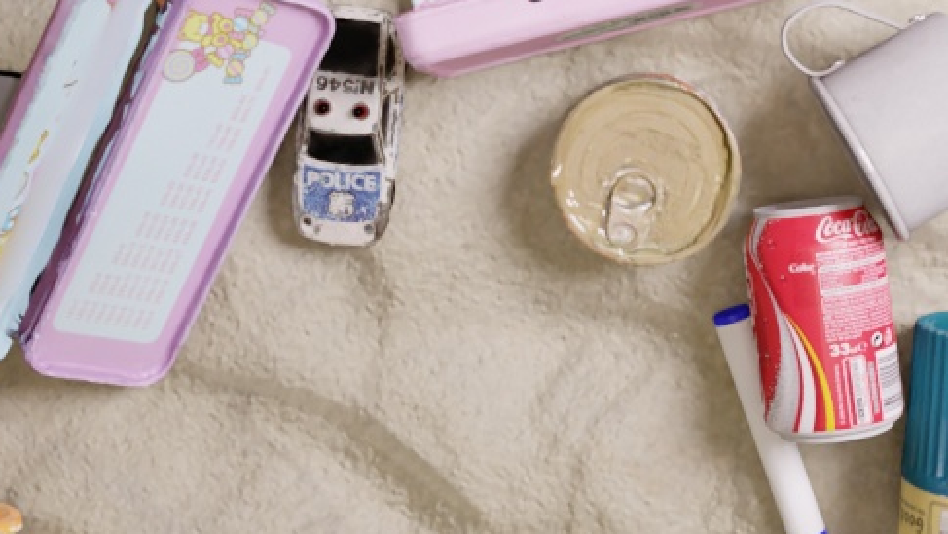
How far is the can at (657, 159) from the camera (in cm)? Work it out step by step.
Endpoints: (648, 73), (647, 266)
Real size ≈ 8.9 cm
Size in pixels = √((648 − 647)² + (266 − 73)²) = 193 px
Focal length ≈ 1790 px
Depth = focal length × real size ÷ size in pixels = 1790 × 8.9 ÷ 193 = 82.5 cm
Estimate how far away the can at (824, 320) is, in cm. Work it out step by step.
Endpoints: (806, 202), (839, 442)
Real size ≈ 11.0 cm
Size in pixels = √((839 − 806)² + (442 − 202)²) = 242 px
Depth = focal length × real size ÷ size in pixels = 1790 × 11.0 ÷ 242 = 81.4 cm
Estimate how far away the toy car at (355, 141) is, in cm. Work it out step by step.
Endpoints: (358, 8), (337, 247)
Real size ≈ 11.0 cm
Size in pixels = √((358 − 337)² + (247 − 8)²) = 240 px
Depth = focal length × real size ÷ size in pixels = 1790 × 11.0 ÷ 240 = 82.0 cm
